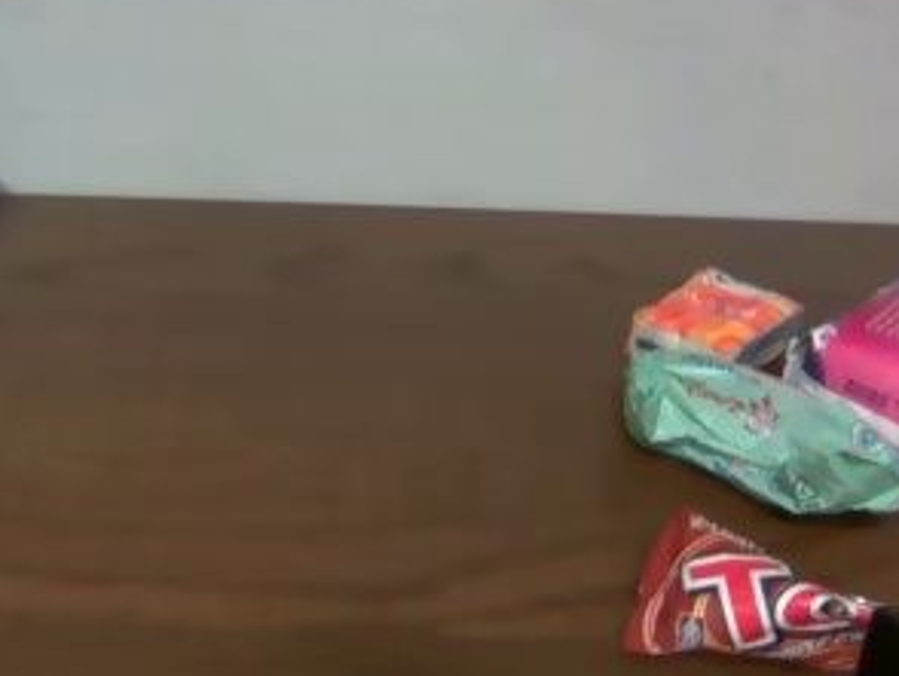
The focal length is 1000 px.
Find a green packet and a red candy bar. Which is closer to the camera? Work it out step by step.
Green packet: pixel (784, 442), depth ≈ 37.7 cm
Red candy bar: pixel (723, 601), depth ≈ 30.8 cm
Compare the depths: 30.8 < 37.7
Answer: red candy bar
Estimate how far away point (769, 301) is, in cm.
46.0
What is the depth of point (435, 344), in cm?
48.2
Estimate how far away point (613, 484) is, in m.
0.39
